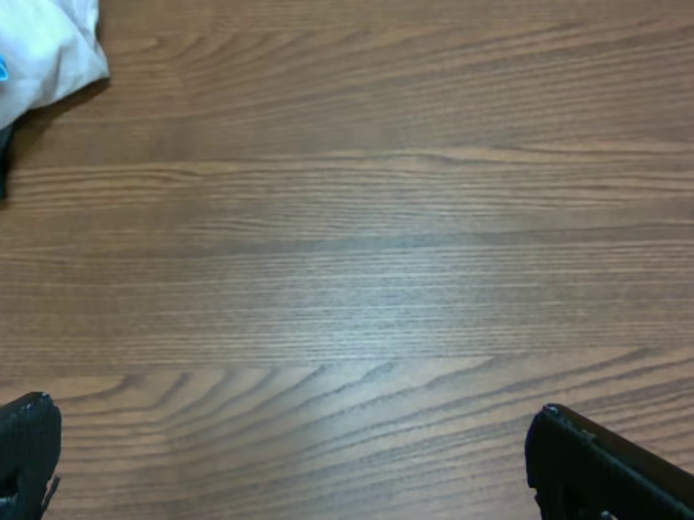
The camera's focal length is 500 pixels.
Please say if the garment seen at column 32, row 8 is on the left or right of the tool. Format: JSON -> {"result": "left"}
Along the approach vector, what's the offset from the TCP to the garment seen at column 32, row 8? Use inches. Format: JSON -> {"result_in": 12.6}
